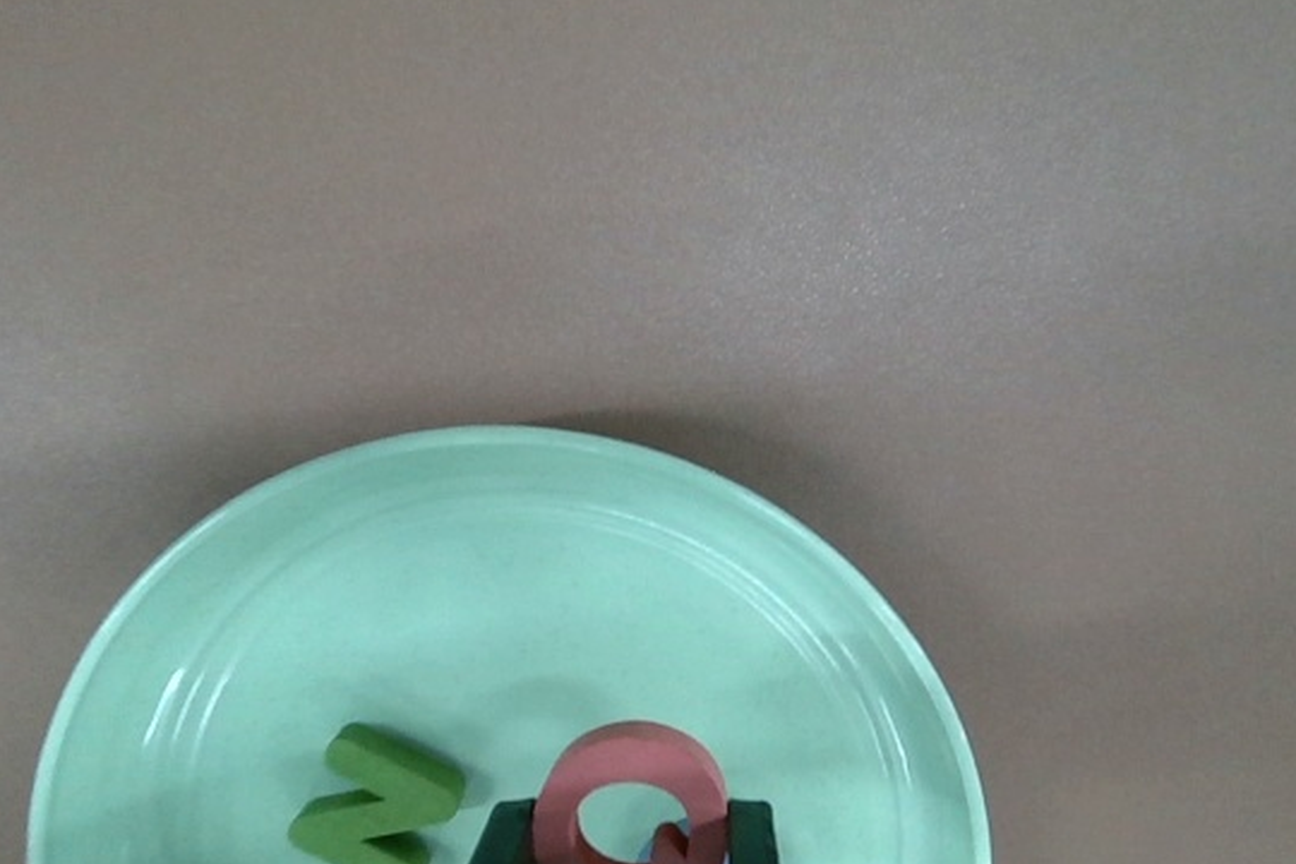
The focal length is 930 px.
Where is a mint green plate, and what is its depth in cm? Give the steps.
Position in the image: (490, 594)
Edges: (45, 749), (929, 665)
Size in the image = sqrt((929 - 45)^2 + (749 - 665)^2) = 888 px
True size ≈ 17.7 cm
Distance = focal length * true size / size in the image = 930 * 17.7 / 888 = 18.5 cm
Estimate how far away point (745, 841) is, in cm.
14.1
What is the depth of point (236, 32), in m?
0.19
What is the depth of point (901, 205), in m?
0.19
